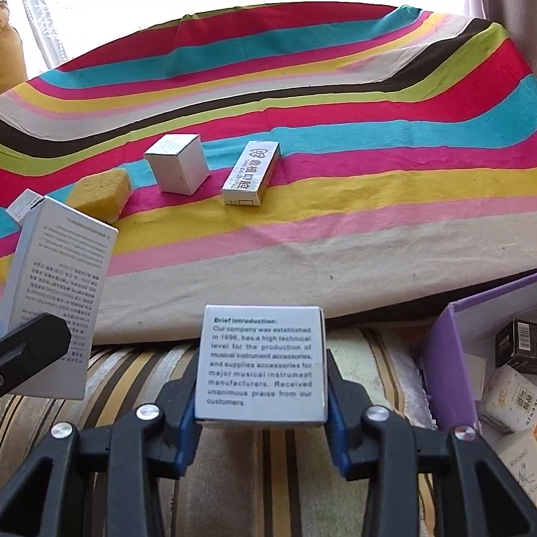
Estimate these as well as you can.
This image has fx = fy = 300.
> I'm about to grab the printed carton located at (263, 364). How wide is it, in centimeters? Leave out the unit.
3.9
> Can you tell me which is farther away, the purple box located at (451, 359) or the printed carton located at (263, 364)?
purple box
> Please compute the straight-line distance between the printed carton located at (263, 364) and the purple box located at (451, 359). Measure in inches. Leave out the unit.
4.8
